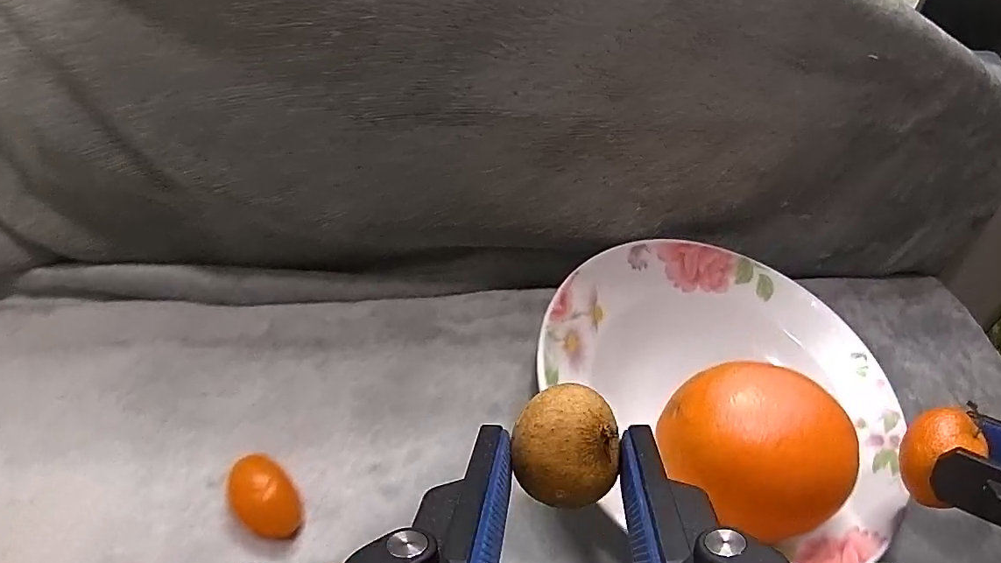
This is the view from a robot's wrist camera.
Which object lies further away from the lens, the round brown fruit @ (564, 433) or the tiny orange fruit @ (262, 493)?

The tiny orange fruit.

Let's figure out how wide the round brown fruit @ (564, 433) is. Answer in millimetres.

24 mm.

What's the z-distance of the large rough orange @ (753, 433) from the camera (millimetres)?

156 mm.

